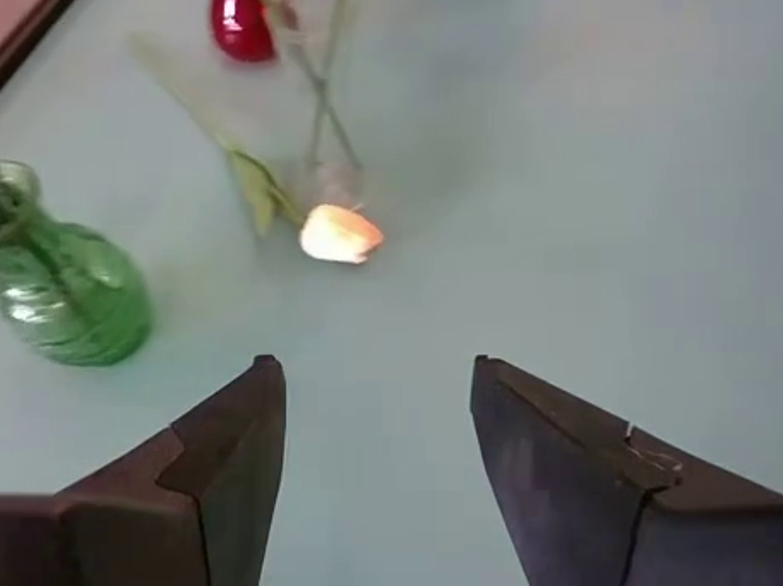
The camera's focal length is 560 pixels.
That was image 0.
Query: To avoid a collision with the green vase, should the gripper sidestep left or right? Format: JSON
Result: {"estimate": "right"}
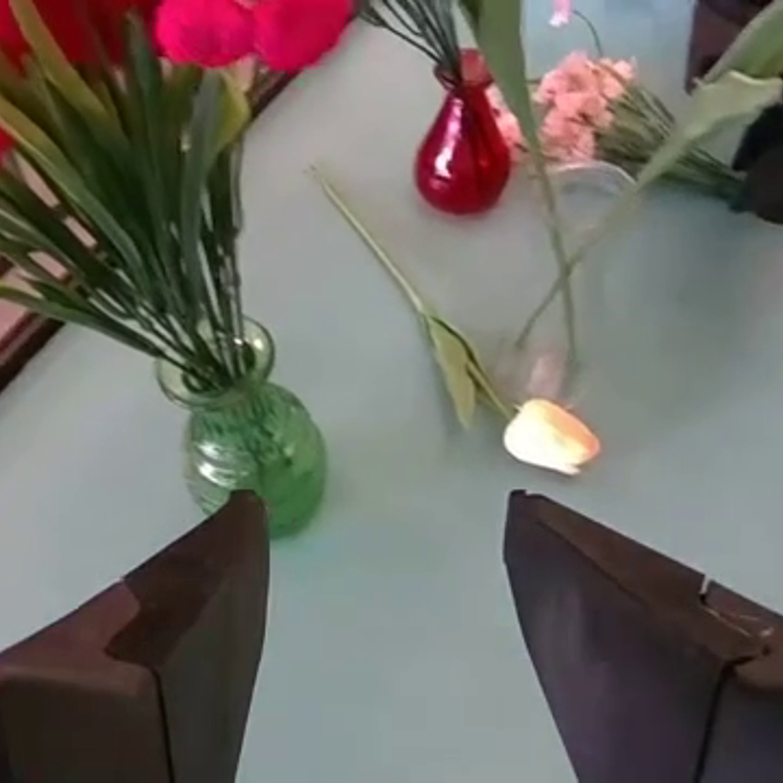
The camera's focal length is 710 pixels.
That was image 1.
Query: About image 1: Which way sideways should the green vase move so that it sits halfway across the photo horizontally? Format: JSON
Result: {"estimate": "right"}
